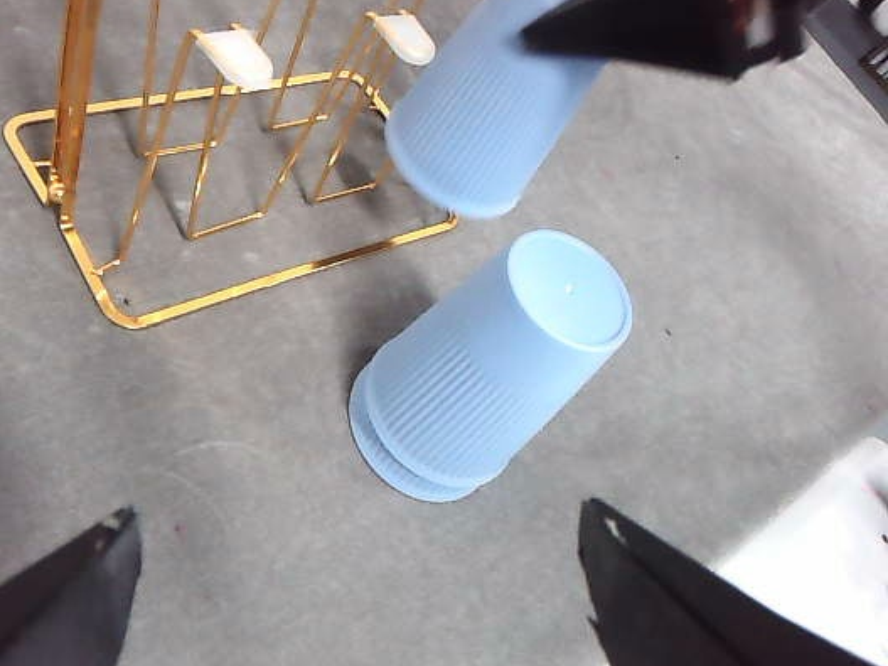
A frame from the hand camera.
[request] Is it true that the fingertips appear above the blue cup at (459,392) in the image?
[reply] No.
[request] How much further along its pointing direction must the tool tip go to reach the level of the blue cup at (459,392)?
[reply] Still 18.1 cm.
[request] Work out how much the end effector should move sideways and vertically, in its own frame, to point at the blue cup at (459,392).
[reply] You'd move 3.9 cm to the right and 5.7 cm down.
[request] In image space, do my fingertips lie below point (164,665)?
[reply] No.
